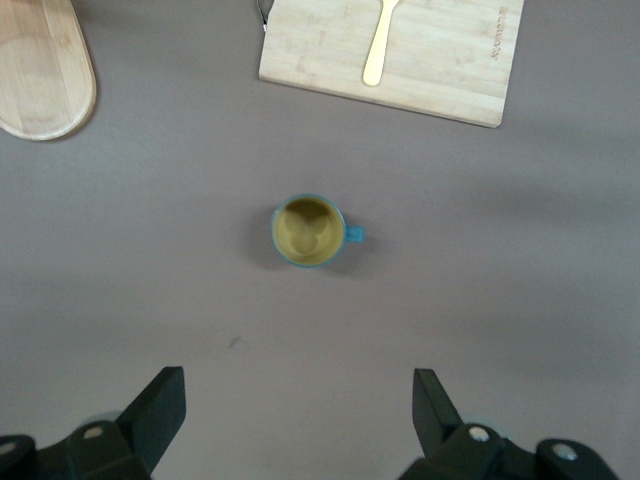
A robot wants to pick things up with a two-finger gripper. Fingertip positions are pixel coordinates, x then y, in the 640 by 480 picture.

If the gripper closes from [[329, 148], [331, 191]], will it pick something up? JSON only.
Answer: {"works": false, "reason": "misses"}

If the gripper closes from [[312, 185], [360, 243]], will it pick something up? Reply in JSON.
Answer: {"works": true}

